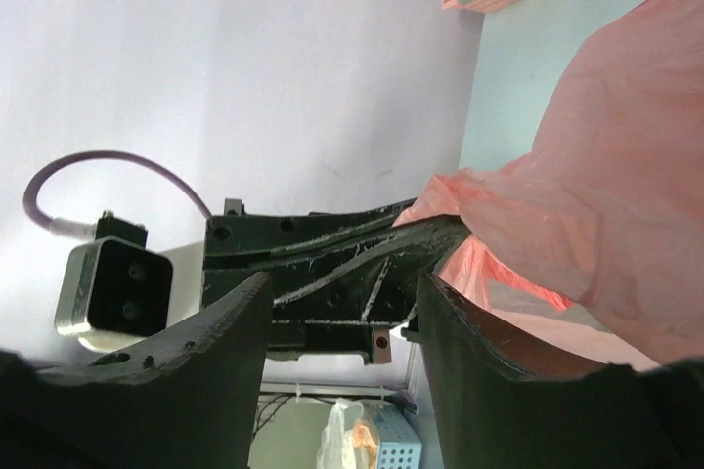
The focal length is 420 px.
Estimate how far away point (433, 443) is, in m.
0.692
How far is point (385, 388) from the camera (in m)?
0.822
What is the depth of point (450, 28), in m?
0.762
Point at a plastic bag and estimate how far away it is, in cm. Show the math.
Location: (359, 440)
Edges: (323, 433), (376, 433)
Apparent span = 376 - 323 = 53 px
Physical span ~ 9.3 cm
Depth = focal length * physical span / apparent span = 420 * 9.3 / 53 = 73.7 cm
